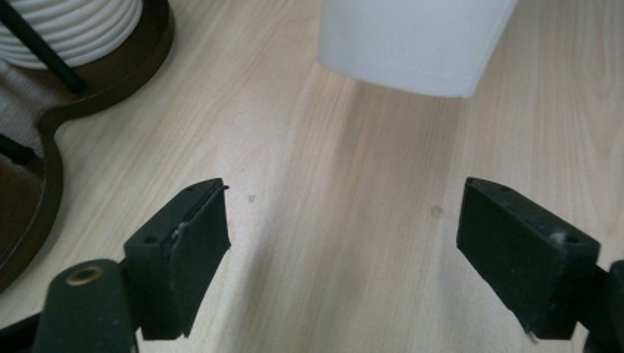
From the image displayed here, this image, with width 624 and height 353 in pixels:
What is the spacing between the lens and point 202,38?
0.175 m

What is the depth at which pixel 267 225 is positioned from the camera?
0.454ft

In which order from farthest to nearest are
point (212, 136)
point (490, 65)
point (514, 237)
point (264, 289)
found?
1. point (490, 65)
2. point (212, 136)
3. point (264, 289)
4. point (514, 237)

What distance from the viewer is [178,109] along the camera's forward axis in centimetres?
15.7

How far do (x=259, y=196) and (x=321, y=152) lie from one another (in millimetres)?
36

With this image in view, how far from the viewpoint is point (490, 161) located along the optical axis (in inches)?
6.24

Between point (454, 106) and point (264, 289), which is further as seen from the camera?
point (454, 106)

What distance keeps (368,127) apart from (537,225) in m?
0.101

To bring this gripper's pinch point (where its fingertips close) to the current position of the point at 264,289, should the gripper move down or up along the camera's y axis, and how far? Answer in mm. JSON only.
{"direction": "down", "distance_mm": 39}

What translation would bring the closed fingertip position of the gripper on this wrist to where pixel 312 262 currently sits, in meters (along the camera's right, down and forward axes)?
(-0.010, 0.030, 0.021)

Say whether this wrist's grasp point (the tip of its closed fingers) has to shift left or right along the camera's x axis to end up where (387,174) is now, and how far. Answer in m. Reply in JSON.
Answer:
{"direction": "right", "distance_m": 0.026}

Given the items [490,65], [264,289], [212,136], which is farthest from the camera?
[490,65]

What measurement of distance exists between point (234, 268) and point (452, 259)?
0.093m

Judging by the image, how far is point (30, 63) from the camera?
0.144 metres

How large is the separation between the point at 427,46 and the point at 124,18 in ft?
0.471

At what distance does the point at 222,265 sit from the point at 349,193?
0.063 meters

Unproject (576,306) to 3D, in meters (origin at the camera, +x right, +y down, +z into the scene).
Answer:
(0.055, 0.027, 0.066)

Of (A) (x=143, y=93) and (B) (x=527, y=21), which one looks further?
(B) (x=527, y=21)

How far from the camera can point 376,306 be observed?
12.9 cm

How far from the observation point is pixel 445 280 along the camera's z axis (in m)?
0.134

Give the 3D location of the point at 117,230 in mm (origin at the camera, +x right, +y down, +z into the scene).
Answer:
(-81, 23, 133)

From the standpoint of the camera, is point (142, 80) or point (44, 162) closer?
point (44, 162)

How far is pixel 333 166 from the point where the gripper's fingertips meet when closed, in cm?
4.0

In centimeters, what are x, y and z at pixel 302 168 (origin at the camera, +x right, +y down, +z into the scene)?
(-0.4, -0.4, 15.0)

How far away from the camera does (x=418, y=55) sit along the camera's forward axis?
0.280ft

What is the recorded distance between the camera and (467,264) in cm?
13.8

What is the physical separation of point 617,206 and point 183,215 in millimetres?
196
